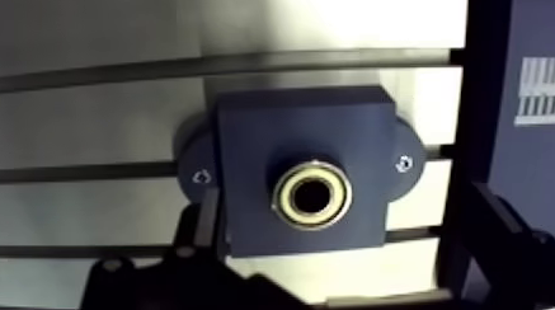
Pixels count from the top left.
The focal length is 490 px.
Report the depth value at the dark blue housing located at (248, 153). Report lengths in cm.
20.5 centimeters.

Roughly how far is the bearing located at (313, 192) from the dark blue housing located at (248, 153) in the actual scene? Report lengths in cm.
3.3 centimeters.

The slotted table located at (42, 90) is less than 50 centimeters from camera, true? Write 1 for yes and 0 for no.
1

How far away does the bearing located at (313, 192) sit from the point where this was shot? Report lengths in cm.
21.2 centimeters.

